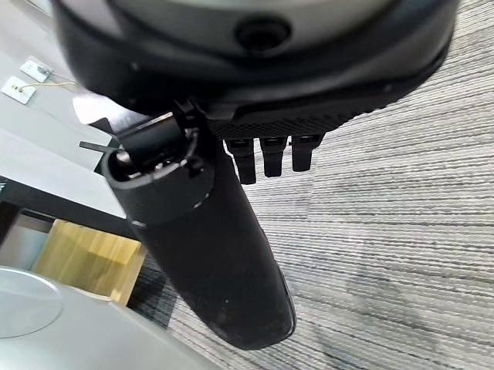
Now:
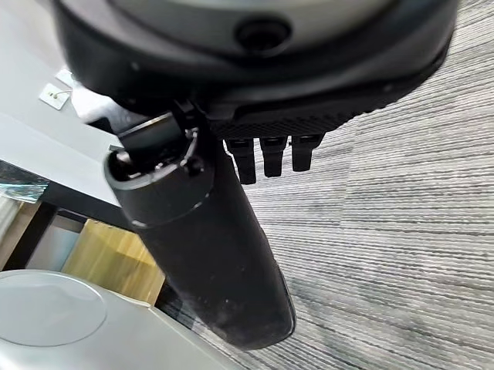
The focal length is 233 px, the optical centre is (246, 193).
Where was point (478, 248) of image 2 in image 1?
[428, 237]
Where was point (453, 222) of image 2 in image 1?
[406, 213]
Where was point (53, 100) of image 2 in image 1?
[18, 94]
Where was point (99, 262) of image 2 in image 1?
[70, 264]
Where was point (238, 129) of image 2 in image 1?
on the gripper
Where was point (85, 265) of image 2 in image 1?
[55, 265]
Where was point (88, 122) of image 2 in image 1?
on the gripper
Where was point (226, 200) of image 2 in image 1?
on the gripper
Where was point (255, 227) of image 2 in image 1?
on the gripper
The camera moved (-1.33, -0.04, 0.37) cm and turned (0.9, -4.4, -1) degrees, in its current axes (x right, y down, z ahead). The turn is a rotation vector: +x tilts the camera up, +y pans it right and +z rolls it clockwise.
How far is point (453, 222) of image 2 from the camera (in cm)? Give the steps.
Match in image 1: (406, 213)
Lens distortion: small
Without the rotation = (406, 213) rotated by (-0.9, 4.4, 1) degrees = (434, 221)
Shift in x = 434 - 453 = -19 px
Pixels from centre = 434 - 246 = 188 px
Depth = (focal length * move right - pixels from centre * move ahead) / shift = (233 * (-1.33) - 188 * 0.37) / (-19) = (-309.89 - 69.56) / (-19) = -379.45 / (-19) = 20.0 cm
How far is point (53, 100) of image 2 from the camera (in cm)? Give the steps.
Match in image 1: (18, 94)
Lens distortion: small
Without the rotation = (18, 94) rotated by (-0.9, 4.4, 1) degrees = (53, 101)
Shift in y = 101 - 100 = 1 px, too small to triangulate
Estimated depth ~ 97.5 cm
